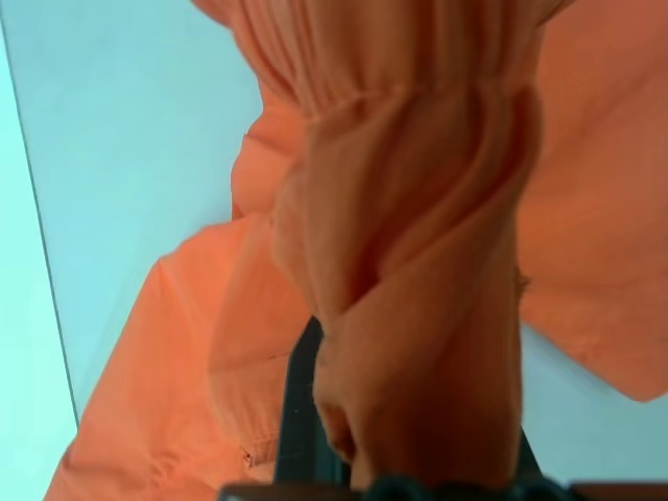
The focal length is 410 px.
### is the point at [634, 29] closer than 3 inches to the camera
no

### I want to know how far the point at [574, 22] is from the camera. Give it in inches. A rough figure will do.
I'd estimate 6 inches.

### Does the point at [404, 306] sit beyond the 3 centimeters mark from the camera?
yes

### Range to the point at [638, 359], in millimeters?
Maybe 151 millimeters.

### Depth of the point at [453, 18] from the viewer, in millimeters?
Its depth is about 73 millimeters.

